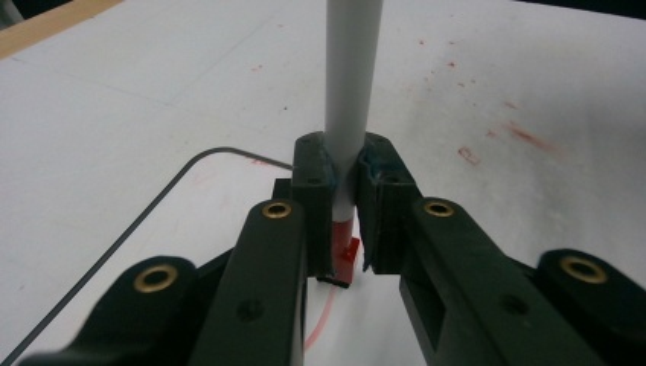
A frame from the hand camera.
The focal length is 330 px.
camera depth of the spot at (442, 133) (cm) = 21
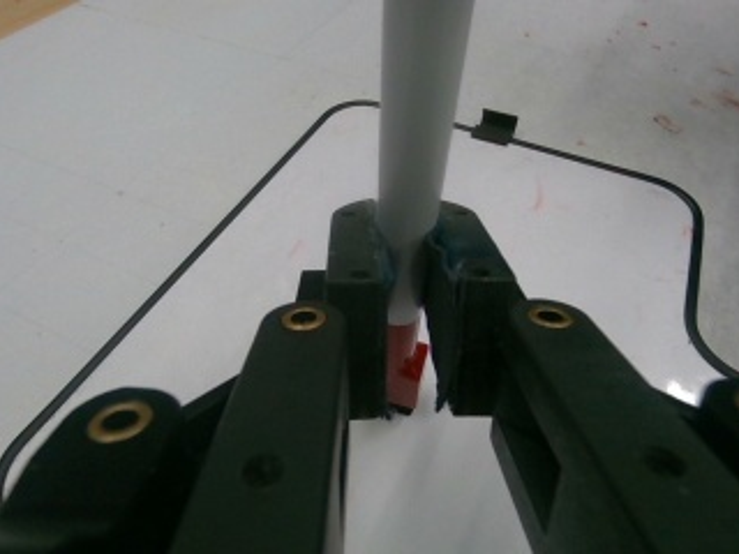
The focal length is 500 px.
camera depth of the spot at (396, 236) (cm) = 9
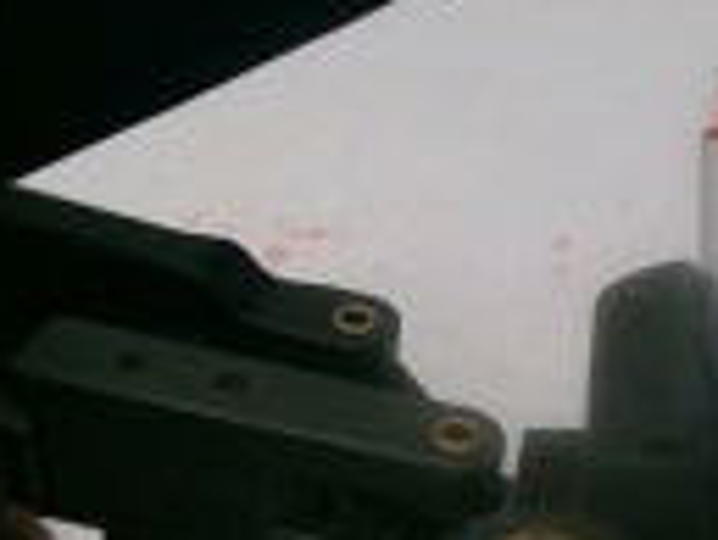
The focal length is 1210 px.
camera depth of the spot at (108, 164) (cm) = 46
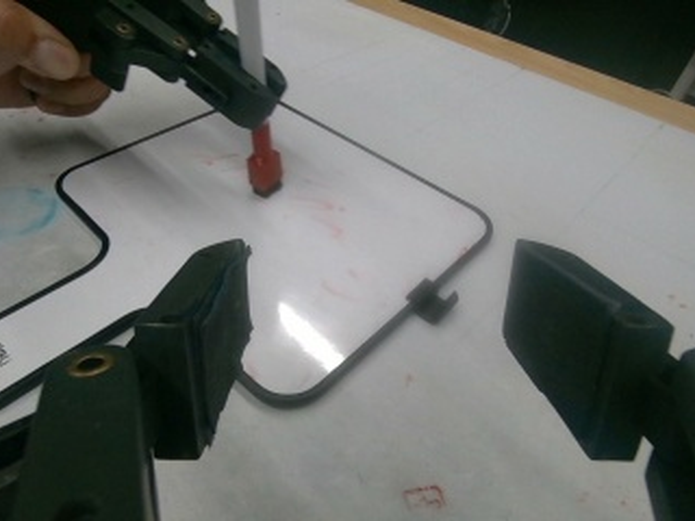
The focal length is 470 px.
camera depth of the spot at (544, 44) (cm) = 167
